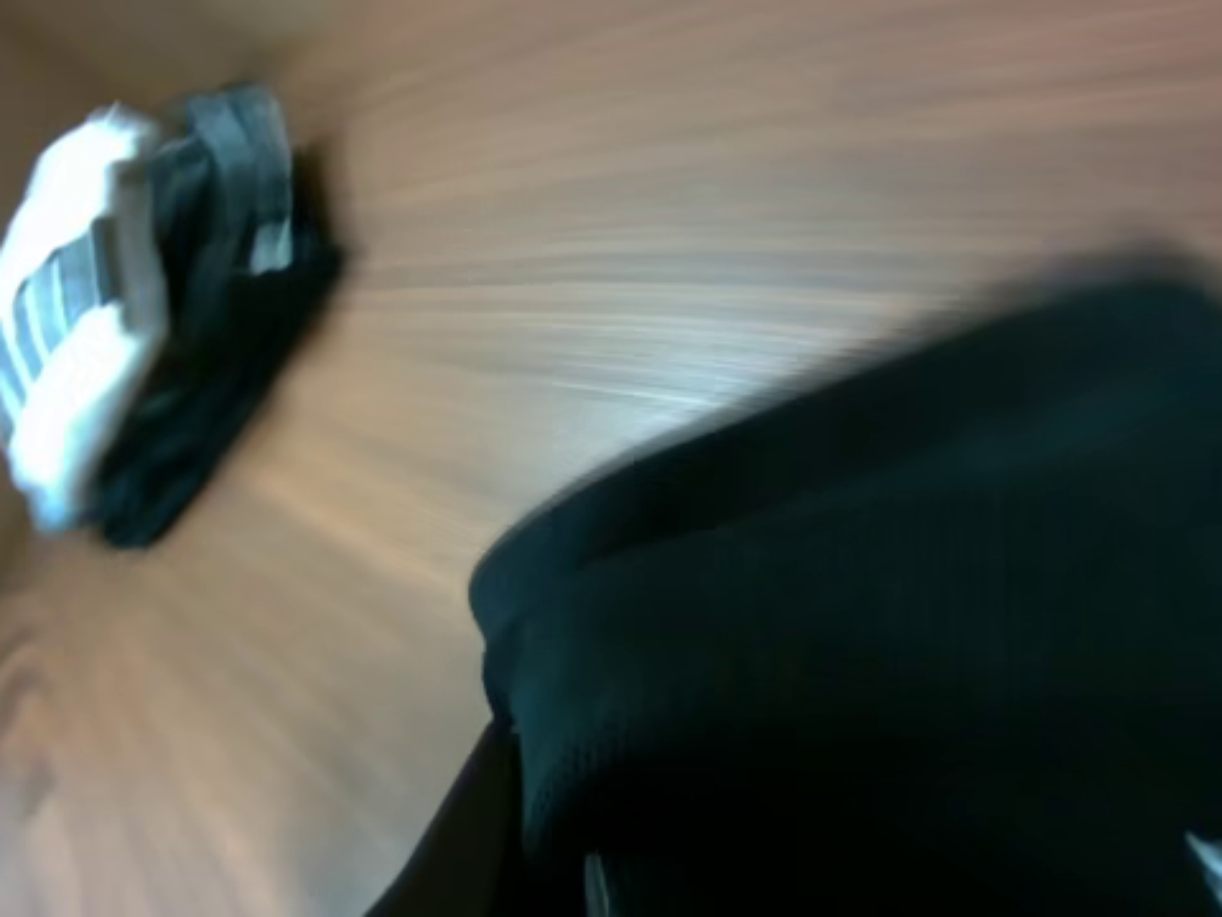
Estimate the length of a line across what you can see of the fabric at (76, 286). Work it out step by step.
Physical span ≈ 24.2 cm
Opposite edges: (4, 447), (151, 123)
Apparent span = √((151 - 4)² + (447 - 123)²) = 356 px
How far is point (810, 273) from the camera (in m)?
0.270
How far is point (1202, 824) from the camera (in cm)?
14.2
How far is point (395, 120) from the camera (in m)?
0.530
